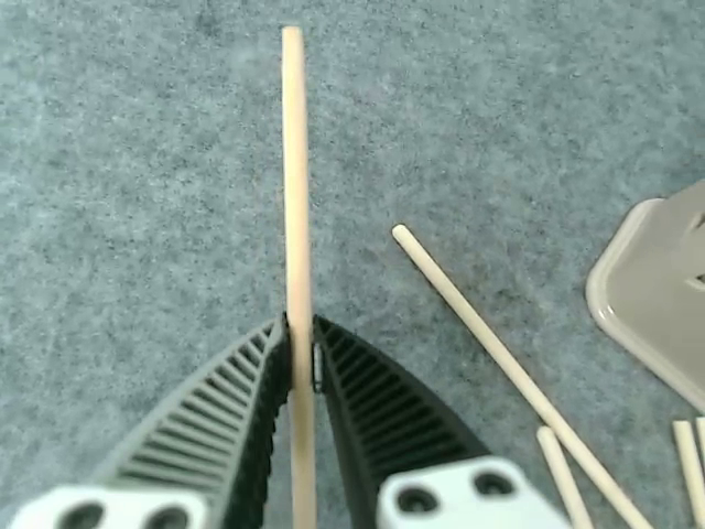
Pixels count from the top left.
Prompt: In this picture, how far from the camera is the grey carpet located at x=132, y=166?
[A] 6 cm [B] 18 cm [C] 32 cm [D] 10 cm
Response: B

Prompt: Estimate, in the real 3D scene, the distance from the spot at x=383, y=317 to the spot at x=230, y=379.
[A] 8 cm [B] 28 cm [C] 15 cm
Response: A

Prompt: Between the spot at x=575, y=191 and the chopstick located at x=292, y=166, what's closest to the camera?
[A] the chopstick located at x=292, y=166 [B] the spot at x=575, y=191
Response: A

